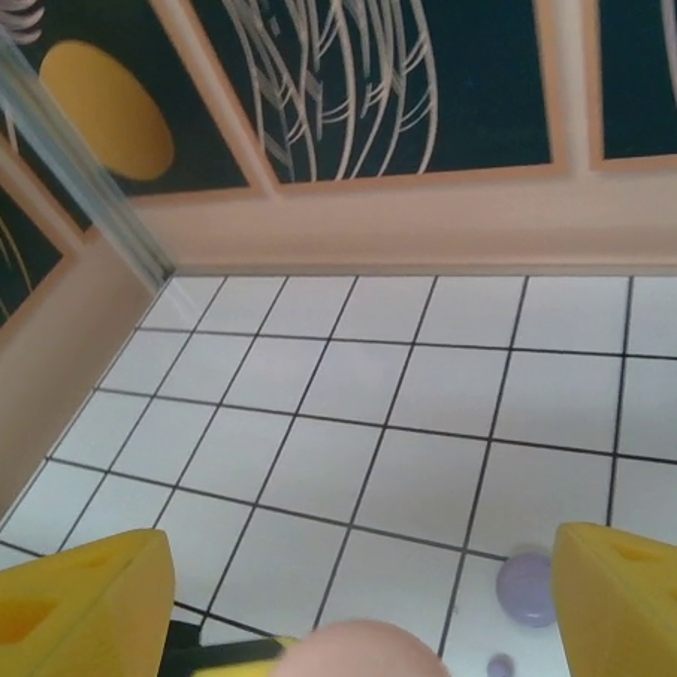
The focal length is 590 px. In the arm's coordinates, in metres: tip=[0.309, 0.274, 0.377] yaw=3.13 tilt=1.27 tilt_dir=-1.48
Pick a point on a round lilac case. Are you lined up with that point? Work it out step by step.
Round lilac case: at (528, 586)
Going straight down, the gripper lands at: (450, 668)
Offset right in the picture ≈ 0.005 m
Offset up in the picture ≈ 0.126 m
Picture right, in the arm's axes = (cos(yaw), sin(yaw)) = (cos(3.13), sin(3.13)) = (-1.000, 0.012)
Picture up, in the arm's axes = (-sin(yaw), cos(yaw)) = (-0.012, -1.000)
Move = offset right × picture right + offset up × picture up = 0.005 × (-1.000, 0.012) + 0.126 × (-0.012, -1.000) = (-0.007, -0.126) m
New position = tip + move = (0.309, 0.274) + (-0.007, -0.126) = (0.302, 0.148) m
Distance to move = √((-0.007)² + (-0.126)²) = 0.126 m
Lined up (within 0.02 m)? 0.126 ≥ 0.02, so no
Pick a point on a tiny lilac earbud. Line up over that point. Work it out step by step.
Tiny lilac earbud: at (502, 670)
Going straight down, the gripper lands at: (450, 668)
Offset right in the picture ≈ -0.025 m (measured in the arm's xy plane; from this camera angle, the point appears right of the landing spot)
Offset up in the picture ≈ 0.082 m
Picture right, in the arm's axes = (cos(yaw), sin(yaw)) = (cos(3.13), sin(3.13)) = (-1.000, 0.012)
Picture up, in the arm's axes = (-sin(yaw), cos(yaw)) = (-0.012, -1.000)
Move = offset right × picture right + offset up × picture up = -0.025 × (-1.000, 0.012) + 0.082 × (-0.012, -1.000) = (0.024, -0.082) m
New position = tip + move = (0.309, 0.274) + (0.024, -0.082) = (0.333, 0.192) m
Distance to move = √(0.024² + (-0.082)²) = 0.085 m
Lined up before the move (within 0.02 m)? 0.085 ≥ 0.02, so no
